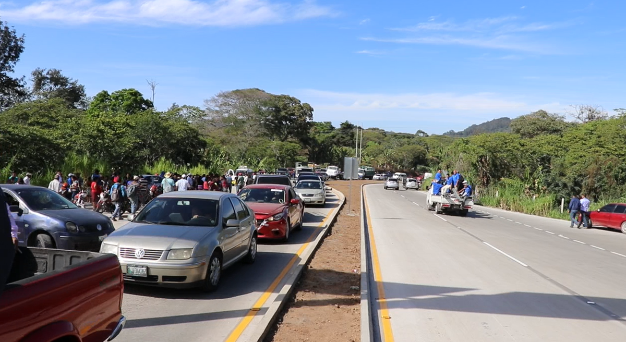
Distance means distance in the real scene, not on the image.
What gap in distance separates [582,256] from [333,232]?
24.1ft

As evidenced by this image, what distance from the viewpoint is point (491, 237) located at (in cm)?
1816

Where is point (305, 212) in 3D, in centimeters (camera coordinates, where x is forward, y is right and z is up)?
(2444, -35, -191)

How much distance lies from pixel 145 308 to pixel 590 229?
23.4m

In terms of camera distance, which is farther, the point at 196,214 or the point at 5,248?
the point at 196,214

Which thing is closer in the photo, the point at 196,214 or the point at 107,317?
the point at 107,317

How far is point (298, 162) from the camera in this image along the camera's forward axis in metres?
75.6

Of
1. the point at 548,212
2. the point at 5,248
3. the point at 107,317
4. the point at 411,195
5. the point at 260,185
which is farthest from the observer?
the point at 411,195

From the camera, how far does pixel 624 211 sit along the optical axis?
24.2 metres

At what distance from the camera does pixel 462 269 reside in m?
11.6

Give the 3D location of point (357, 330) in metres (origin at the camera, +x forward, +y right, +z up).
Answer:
(6.73, 0.57, -2.03)

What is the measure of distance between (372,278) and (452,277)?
1.73 m

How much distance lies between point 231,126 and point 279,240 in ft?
196

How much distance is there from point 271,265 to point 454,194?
57.6 feet

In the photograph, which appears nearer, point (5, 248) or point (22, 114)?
point (5, 248)

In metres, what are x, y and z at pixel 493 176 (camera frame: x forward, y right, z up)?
(47.97, 16.34, -0.54)

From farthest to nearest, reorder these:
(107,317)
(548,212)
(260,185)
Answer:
(548,212)
(260,185)
(107,317)

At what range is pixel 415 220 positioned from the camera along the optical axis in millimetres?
23094

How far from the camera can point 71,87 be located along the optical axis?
75.7 metres

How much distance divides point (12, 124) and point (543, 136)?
45358 mm

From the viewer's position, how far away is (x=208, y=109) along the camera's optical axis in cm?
7581

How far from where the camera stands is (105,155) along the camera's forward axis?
3066 cm

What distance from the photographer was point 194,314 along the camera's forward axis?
23.7 ft
